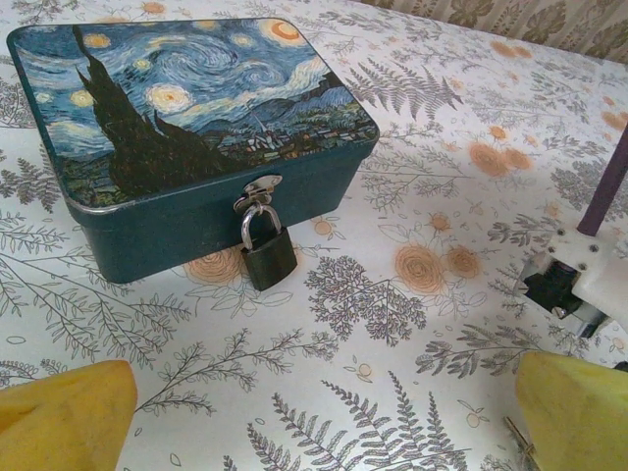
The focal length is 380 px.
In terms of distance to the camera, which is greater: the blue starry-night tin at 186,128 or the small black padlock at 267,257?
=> Looks like the small black padlock.
